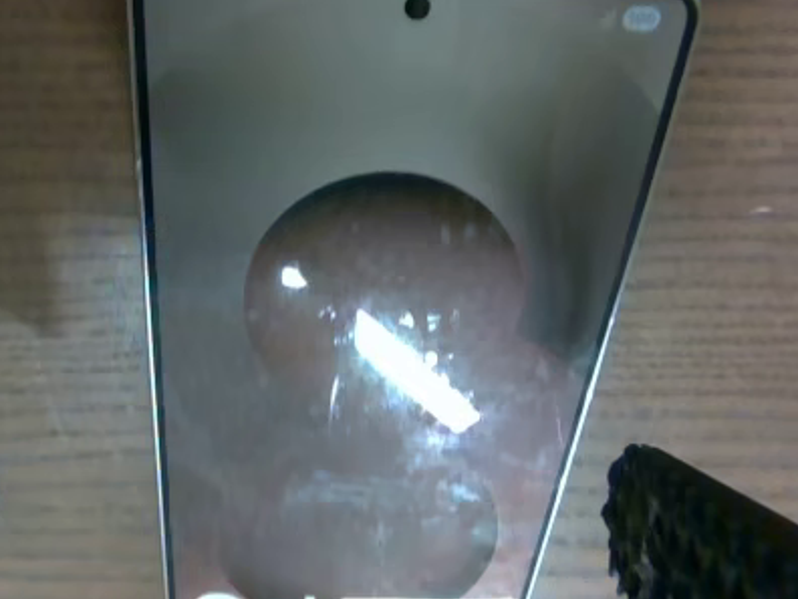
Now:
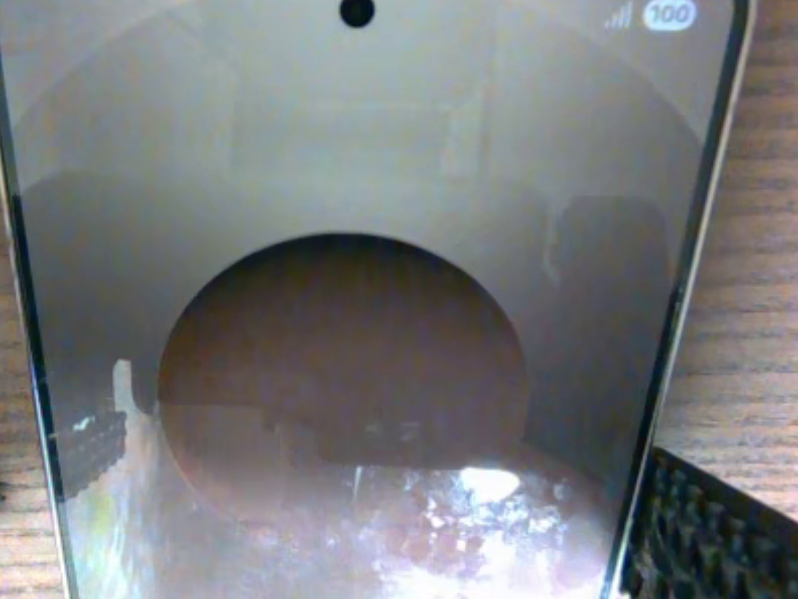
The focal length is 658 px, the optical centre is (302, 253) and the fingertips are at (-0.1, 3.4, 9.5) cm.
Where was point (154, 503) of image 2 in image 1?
[230, 381]
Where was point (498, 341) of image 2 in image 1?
[503, 258]
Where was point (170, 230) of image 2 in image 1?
[258, 170]
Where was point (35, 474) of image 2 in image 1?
[130, 360]
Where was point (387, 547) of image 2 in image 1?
[409, 414]
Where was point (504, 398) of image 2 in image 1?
[504, 301]
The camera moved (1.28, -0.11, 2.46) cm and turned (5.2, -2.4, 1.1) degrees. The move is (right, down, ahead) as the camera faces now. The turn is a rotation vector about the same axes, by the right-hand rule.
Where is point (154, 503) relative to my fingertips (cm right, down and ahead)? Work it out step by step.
In image 1: (230, 381)
Lens distortion: small
Without the rotation = (230, 381) rotated by (-5.2, 2.4, -1.1) degrees = (260, 445)
Parallax in x = 260 - 154 = 106 px
Pixels from centre = 260 - 302 = -42 px
Depth = (focal length · move right - pixels from centre · move ahead) / parallax = (658 · 1.28 - (-42) · 2.46) / 106 = (842.24 - (-103.32)) / 106 = 945.56 / 106 = 8.9 cm
Right of the camera = (x - centre x) · depth / focal length = (154 - 302) · 8.9 / 658 = -2.0 cm
Down from the camera = (y - centre y) · depth / focal length = (503 - 253) · 8.9 / 658 = 3.4 cm
From the fingertips = (right, down, depth) - fingertips = (-2.0, 3.4, 8.9) - (-0.1, 3.4, 9.5) = (-1.9, 0.0, -0.6) cm
Would the fingertips close on that exact spot? yes
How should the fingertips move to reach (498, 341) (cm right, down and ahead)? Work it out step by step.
In image 1: (503, 258)
Lens distortion: small
Without the rotation = (503, 258) rotated by (-5.2, 2.4, -1.1) degrees = (535, 314)
Parallax in x = 535 - 498 = 37 px
Pixels from centre = 535 - 302 = 233 px
Depth = (focal length · move right - pixels from centre · move ahead) / parallax = (658 · 1.28 - 233 · 2.46) / 37 = (842.24 - 573.18) / 37 = 269.06 / 37 = 7.3 cm
Right of the camera = (x - centre x) · depth / focal length = (498 - 302) · 7.3 / 658 = 2.2 cm
Down from the camera = (y - centre y) · depth / focal length = (341 - 253) · 7.3 / 658 = 1.0 cm
From the fingertips = (right, down, depth) - fingertips = (2.2, 1.0, 7.3) - (-0.1, 3.4, 9.5) = (2.3, -2.4, -2.2) cm
Would the fingertips close on that exact spot? no
